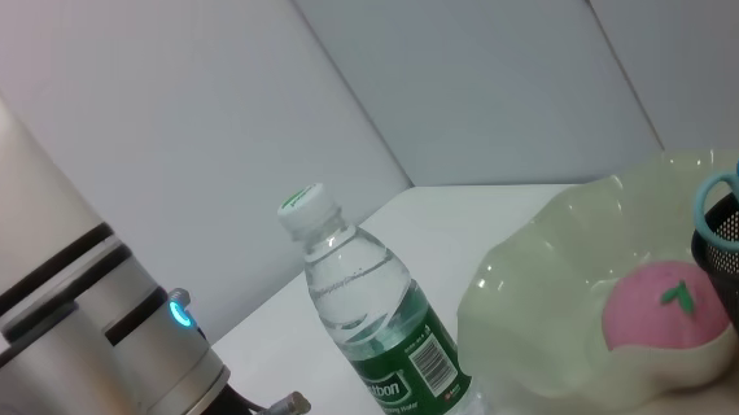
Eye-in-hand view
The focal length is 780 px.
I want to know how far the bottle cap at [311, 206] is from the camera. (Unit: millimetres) 432 millimetres
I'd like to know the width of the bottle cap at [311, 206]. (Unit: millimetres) 30 millimetres
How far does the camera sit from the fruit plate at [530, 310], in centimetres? 52 centimetres
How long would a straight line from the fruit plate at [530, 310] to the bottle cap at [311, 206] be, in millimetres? 174 millimetres
